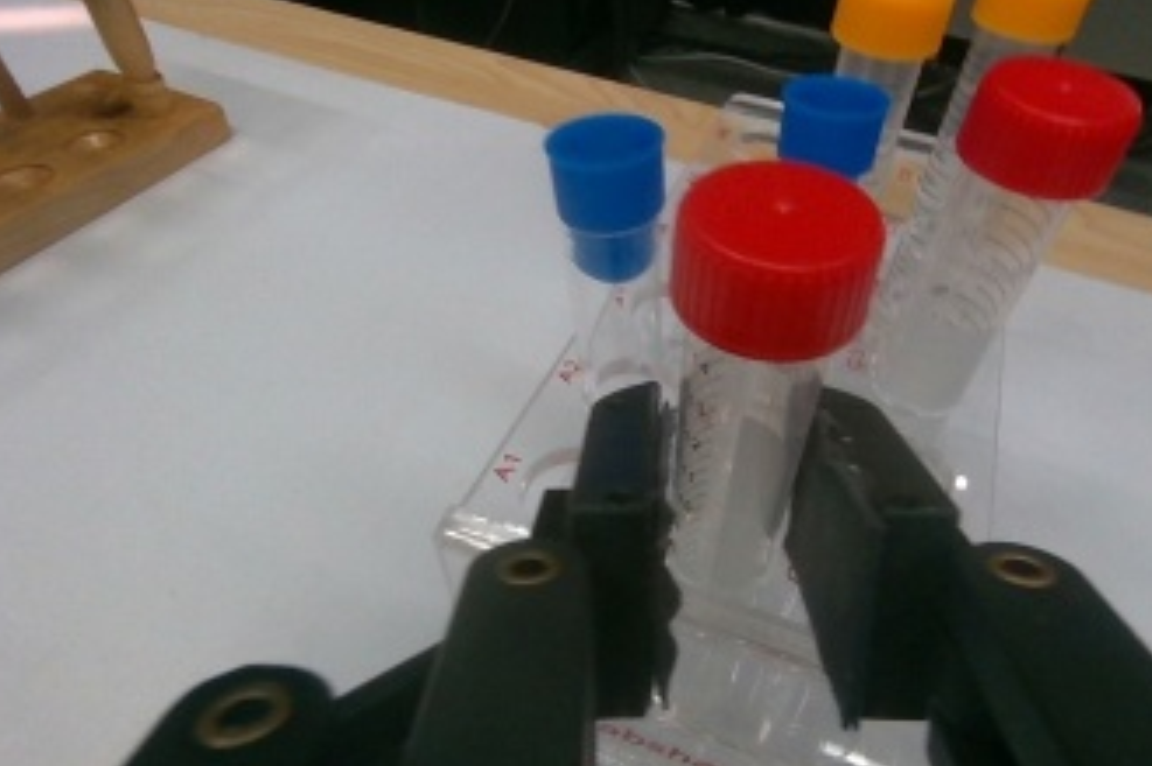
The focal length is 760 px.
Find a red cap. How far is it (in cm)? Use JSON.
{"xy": [782, 236], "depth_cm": 5.9}
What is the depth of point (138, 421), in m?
0.214
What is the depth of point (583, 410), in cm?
12.7
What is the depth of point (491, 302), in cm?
25.7
